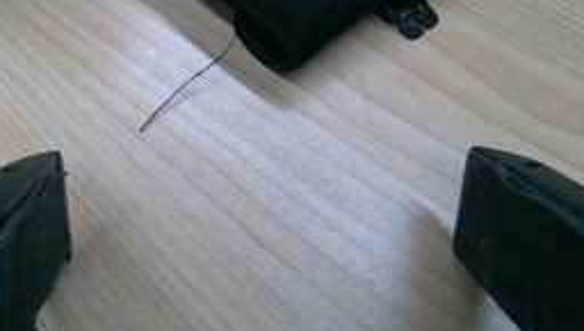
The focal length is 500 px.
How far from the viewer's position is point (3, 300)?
5.9cm

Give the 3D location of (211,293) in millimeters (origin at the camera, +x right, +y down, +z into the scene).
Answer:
(-16, 25, 99)

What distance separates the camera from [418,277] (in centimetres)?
10.6

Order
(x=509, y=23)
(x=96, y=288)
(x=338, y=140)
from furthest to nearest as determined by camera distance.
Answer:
1. (x=509, y=23)
2. (x=338, y=140)
3. (x=96, y=288)

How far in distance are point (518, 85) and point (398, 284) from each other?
0.061m

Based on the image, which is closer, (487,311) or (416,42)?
(487,311)

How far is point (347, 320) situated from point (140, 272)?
0.042 meters

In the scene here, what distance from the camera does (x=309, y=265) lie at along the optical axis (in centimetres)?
10.4

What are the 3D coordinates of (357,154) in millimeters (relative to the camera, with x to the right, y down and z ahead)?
(14, -3, 117)

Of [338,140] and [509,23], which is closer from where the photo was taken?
[338,140]

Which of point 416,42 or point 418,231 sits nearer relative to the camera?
point 418,231

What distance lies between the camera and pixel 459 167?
11.8 centimetres

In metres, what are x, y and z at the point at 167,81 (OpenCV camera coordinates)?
(-0.031, -0.021, 0.119)

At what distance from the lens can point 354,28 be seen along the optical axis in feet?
0.435

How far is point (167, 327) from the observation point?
3.73 inches

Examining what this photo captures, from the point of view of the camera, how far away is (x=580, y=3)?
14.6 cm

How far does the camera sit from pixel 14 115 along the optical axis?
0.109 meters

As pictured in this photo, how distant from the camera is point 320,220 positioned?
0.109 meters

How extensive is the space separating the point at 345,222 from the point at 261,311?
0.086ft

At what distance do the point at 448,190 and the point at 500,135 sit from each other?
0.020 meters

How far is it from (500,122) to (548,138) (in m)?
0.011

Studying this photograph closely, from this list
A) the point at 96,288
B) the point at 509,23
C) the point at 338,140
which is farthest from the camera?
the point at 509,23

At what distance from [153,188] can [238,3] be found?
1.87 inches
